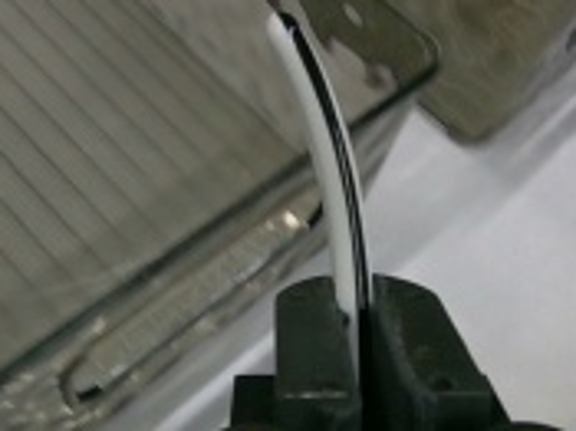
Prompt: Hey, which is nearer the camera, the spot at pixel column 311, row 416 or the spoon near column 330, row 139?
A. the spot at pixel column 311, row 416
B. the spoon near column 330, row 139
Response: A

